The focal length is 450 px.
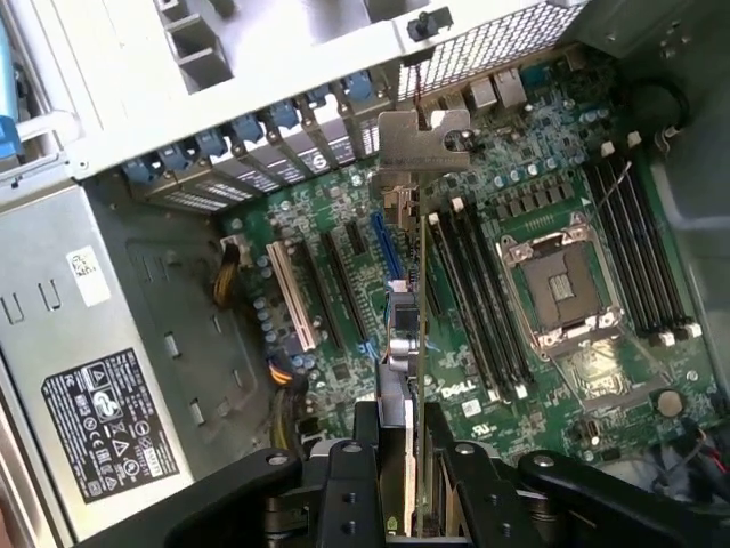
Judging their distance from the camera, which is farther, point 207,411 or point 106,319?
point 207,411

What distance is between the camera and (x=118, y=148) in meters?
0.199

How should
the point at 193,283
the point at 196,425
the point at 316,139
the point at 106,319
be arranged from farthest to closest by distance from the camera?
the point at 193,283
the point at 316,139
the point at 196,425
the point at 106,319

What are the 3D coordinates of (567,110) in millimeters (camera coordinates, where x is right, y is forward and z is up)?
(153, 335, 127)

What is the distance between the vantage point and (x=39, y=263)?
0.685 ft

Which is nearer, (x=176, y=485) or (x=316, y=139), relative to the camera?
(x=176, y=485)

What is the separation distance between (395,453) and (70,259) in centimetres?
17.8

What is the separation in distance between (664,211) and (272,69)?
30.4 centimetres

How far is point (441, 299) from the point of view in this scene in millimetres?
347

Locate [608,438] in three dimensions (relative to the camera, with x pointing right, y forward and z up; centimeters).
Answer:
(19.1, 34.7, -12.5)

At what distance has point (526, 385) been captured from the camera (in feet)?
1.112

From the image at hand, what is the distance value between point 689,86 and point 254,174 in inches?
10.89

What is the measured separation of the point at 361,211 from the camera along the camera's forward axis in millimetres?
345

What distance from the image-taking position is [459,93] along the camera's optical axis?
1.058 ft

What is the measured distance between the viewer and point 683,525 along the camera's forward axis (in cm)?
7.7

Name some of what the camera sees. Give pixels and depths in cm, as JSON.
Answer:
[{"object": "gpu", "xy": [399, 336], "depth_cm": 14.7}, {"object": "motherboard", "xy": [548, 171], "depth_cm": 33.8}]

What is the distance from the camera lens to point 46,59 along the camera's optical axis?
37.1 cm

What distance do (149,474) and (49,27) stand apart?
1.231 feet
